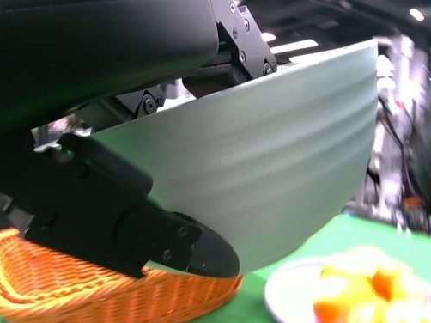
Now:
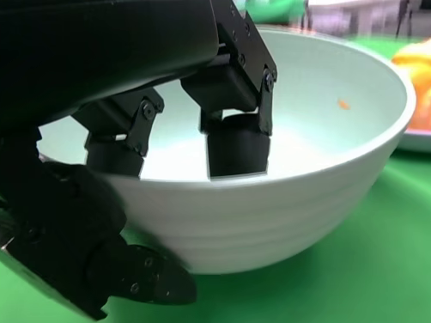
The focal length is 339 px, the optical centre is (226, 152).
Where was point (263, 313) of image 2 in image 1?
out of view
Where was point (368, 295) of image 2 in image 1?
out of view
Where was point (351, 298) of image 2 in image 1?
out of view
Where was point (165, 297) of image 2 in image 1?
on the gripper
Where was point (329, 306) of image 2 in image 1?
out of view
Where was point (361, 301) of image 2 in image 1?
out of view
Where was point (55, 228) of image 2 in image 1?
on the gripper
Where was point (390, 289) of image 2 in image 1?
out of view
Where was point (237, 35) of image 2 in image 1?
on the gripper
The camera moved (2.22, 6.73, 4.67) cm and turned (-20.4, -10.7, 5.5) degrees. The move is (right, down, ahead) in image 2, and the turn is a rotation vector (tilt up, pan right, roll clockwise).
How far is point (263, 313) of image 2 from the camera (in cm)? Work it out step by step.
Same point in image 1: out of view, so can't triangulate
Depth by eye ≈ 16.3 cm
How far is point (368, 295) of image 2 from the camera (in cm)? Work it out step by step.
Same point in image 1: out of view, so can't triangulate
Depth by eye ≈ 16.6 cm
